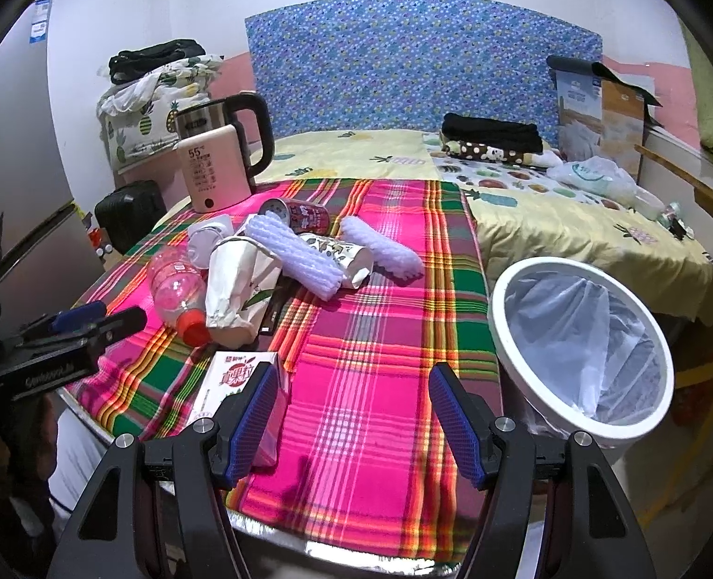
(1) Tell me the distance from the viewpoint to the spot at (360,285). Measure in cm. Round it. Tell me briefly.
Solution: Approximately 29 cm.
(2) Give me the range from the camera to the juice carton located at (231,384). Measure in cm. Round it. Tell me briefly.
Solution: About 17 cm.
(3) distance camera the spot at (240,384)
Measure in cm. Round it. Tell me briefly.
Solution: The spot at (240,384) sits about 16 cm away.
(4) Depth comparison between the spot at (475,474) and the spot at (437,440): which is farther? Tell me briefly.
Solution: The spot at (437,440) is more distant.
